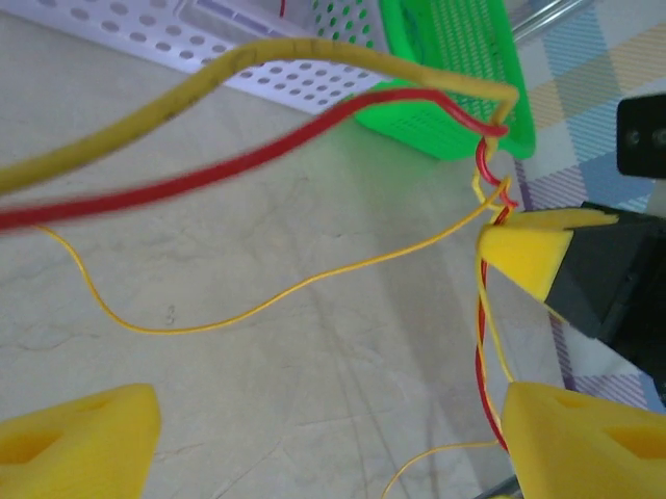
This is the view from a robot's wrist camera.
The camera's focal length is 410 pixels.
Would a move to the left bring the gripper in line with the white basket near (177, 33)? Yes
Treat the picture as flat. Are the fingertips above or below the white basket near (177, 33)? Below
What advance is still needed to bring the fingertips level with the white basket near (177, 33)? 200 millimetres
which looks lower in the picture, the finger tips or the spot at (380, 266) The finger tips
